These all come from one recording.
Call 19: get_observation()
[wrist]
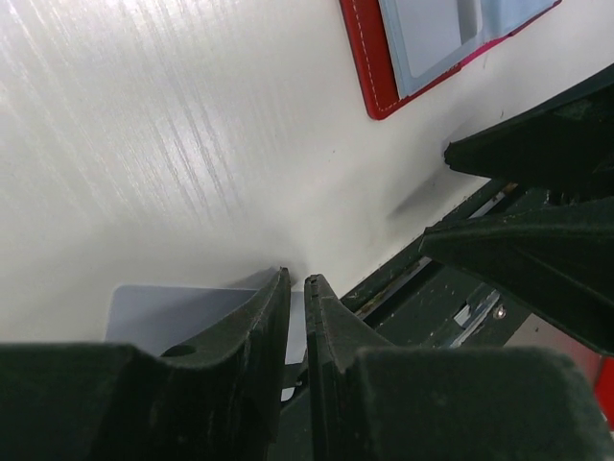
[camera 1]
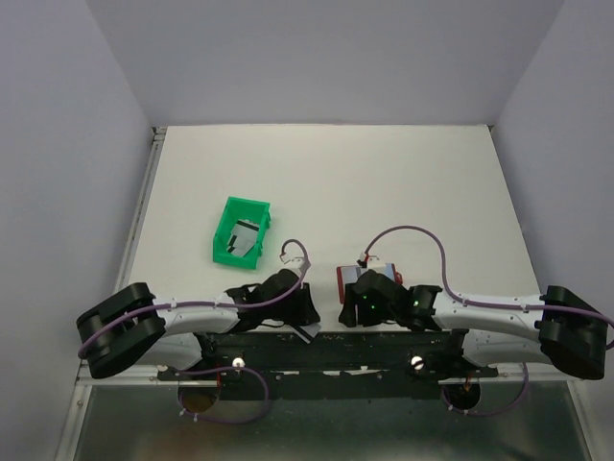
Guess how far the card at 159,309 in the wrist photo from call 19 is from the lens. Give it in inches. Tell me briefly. Estimated at 4.9 inches.
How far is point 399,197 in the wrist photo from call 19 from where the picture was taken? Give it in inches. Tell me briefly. Estimated at 7.1 inches.
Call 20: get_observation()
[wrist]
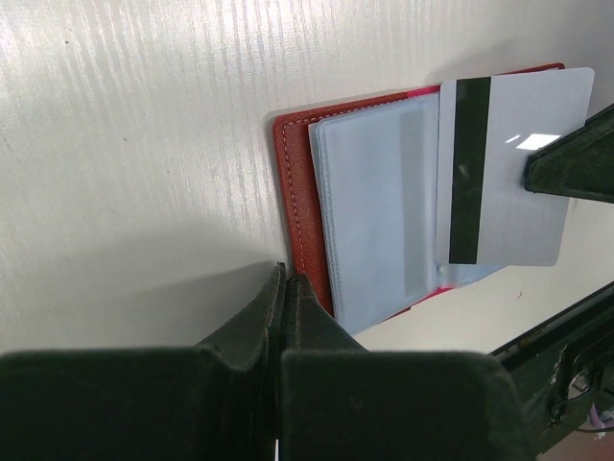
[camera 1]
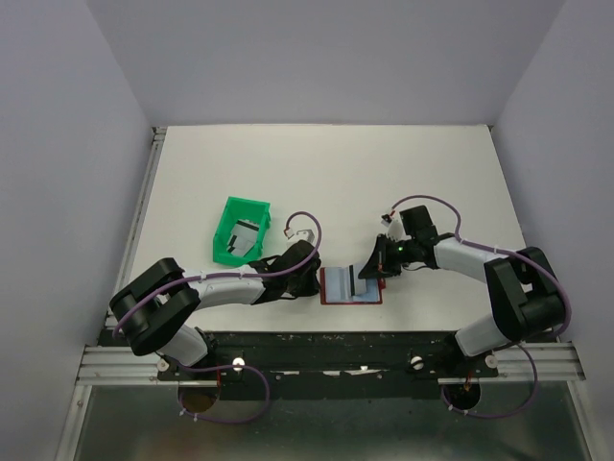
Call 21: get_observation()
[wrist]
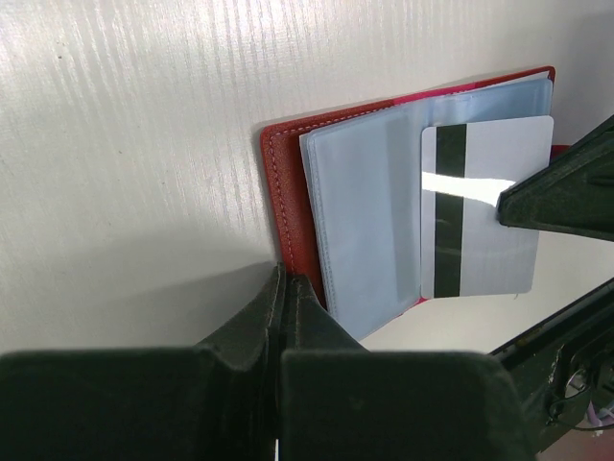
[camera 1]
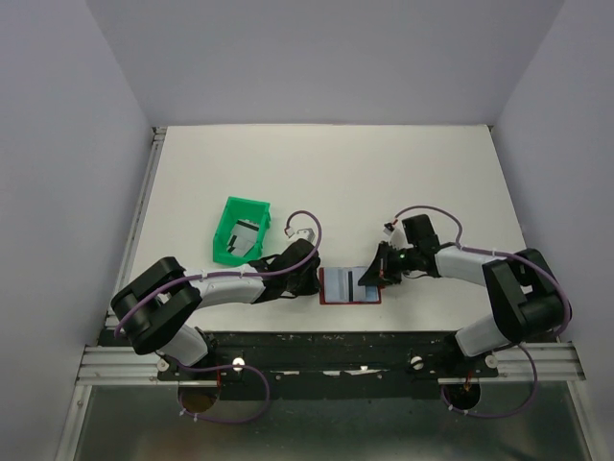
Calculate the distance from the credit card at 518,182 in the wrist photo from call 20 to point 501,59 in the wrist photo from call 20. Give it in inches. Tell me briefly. I get 2.3 inches.
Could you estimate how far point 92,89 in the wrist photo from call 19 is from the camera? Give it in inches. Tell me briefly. It's about 3.8 inches away.
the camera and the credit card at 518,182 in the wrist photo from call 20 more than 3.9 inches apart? yes
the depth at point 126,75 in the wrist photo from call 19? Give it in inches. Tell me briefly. About 4.0 inches from the camera.
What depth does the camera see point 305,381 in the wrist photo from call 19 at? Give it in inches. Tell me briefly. Somewhere near 7.2 inches.
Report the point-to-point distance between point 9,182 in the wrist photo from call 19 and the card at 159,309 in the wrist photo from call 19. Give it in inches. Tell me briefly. They're about 2.2 inches apart.
